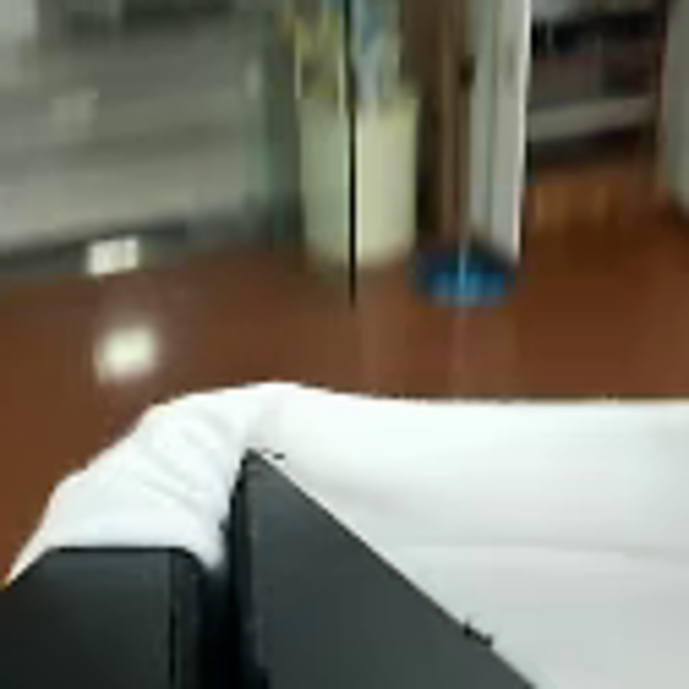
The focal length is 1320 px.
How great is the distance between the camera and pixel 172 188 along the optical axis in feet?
8.619

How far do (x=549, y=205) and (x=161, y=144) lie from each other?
837 mm

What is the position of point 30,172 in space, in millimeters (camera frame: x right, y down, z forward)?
(-612, -336, 2517)

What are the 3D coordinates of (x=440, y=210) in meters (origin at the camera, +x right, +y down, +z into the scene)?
(0.189, -0.266, 2.623)

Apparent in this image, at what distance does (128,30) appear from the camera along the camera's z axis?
2.472 m

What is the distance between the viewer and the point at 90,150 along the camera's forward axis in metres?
2.541

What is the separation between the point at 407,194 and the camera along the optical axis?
2.567 meters

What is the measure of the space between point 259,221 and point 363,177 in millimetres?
320

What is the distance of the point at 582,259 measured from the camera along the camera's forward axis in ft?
8.806

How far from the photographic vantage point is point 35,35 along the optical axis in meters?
2.417

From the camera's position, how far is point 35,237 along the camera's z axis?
257.5 centimetres

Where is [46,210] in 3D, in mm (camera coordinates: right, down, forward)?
(-588, -265, 2556)

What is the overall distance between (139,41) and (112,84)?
10.0 centimetres

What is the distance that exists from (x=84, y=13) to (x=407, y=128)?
64.8 centimetres

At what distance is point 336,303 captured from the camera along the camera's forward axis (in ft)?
8.139

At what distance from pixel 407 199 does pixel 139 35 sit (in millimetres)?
608

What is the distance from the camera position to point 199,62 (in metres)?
2.543

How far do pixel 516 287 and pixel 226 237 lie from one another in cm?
60.7
